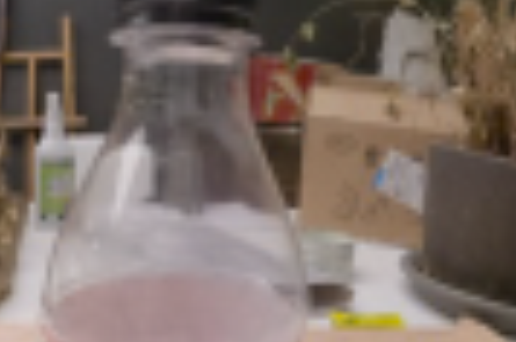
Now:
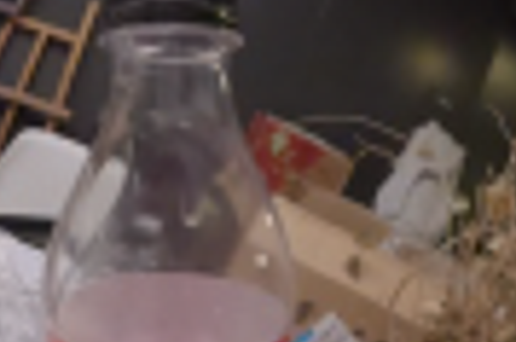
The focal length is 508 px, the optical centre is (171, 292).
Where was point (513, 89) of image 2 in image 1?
out of view
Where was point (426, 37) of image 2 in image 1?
out of view
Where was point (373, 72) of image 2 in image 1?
out of view
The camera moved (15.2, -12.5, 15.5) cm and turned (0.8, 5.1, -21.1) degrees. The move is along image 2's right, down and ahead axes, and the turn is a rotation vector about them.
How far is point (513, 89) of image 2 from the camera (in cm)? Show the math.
Same point in image 1: out of view, so can't triangulate
Estimated depth ≈ 234.5 cm
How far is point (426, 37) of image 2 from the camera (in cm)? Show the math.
Same point in image 1: out of view, so can't triangulate
Estimated depth ≈ 211.9 cm
